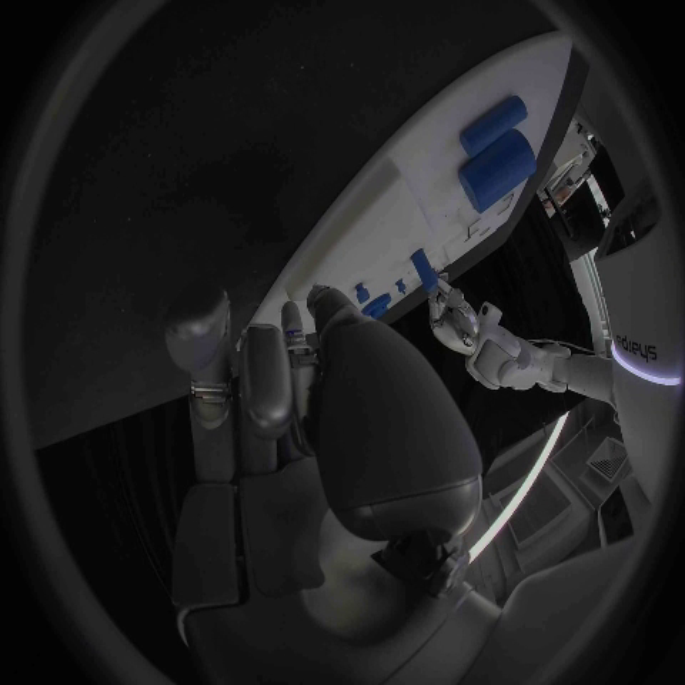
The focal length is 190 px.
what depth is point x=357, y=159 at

3.4 inches.

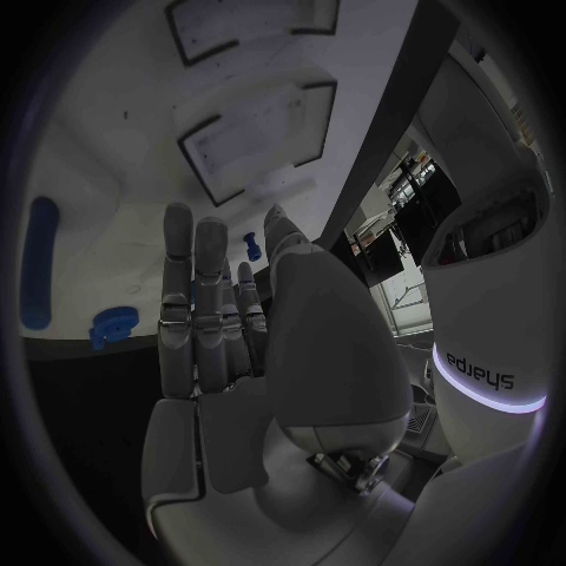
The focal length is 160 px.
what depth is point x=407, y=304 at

127.6 inches.

